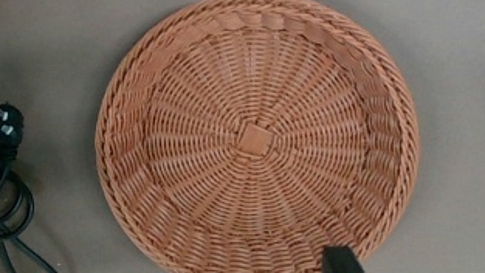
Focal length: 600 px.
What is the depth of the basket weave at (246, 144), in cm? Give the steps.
True span ≈ 28.9 cm
Edge pixels: (96, 144), (417, 144)
Span in pixels = 417 − 96 = 321 px
Depth = focal length × true span / span in pixels = 600 × 28.9 / 321 = 54.0 cm
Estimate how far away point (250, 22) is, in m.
0.548
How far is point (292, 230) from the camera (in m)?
0.603
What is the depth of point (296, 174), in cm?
59.3
